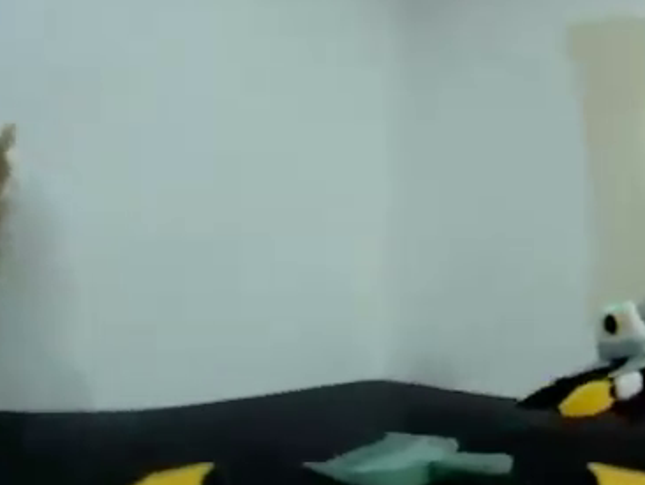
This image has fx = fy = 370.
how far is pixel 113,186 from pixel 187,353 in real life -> ~29.7 cm
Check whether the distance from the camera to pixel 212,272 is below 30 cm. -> no
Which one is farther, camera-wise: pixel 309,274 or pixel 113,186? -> pixel 309,274
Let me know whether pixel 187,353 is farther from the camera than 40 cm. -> yes
